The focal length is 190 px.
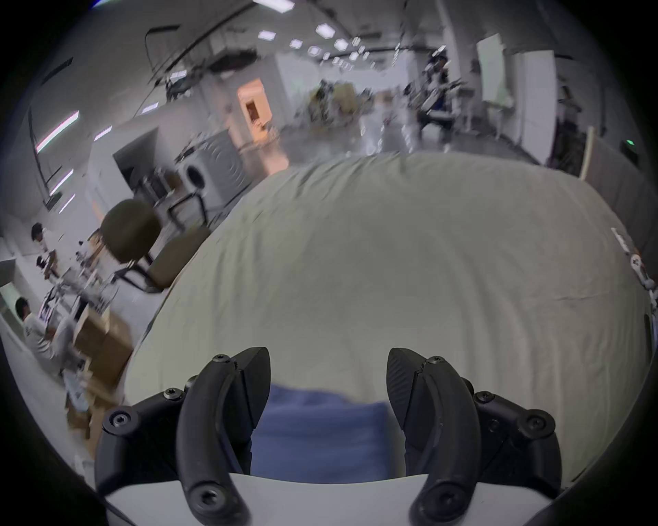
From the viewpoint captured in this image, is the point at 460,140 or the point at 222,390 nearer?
the point at 222,390

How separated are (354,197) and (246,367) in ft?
1.83

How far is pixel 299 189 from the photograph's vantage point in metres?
0.69

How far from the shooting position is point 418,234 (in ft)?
1.33

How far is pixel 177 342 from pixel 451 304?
577mm

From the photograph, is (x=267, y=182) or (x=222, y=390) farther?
(x=267, y=182)

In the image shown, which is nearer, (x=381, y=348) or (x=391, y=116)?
(x=381, y=348)

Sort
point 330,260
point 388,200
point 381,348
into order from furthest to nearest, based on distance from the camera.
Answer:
point 388,200 > point 330,260 > point 381,348

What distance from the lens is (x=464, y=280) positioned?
0.999ft

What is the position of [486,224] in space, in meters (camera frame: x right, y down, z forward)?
(0.391, -0.097, 0.376)

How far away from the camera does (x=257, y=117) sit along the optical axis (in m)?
5.41

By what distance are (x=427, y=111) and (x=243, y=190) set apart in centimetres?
346.9

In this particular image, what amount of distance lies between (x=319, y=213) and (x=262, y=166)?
331.1cm

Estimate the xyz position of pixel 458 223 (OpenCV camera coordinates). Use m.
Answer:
(0.314, -0.099, 0.402)

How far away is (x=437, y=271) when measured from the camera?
0.33 m

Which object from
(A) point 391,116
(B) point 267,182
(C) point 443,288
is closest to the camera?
(C) point 443,288

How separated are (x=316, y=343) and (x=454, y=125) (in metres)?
4.43

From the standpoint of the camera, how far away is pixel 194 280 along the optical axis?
0.48m

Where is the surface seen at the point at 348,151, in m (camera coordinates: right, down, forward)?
(0.279, -1.632, 2.515)

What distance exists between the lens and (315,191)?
0.65 m

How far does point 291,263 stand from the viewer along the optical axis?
0.43m

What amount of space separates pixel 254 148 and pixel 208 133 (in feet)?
12.36

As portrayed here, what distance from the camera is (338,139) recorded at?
3.15 m
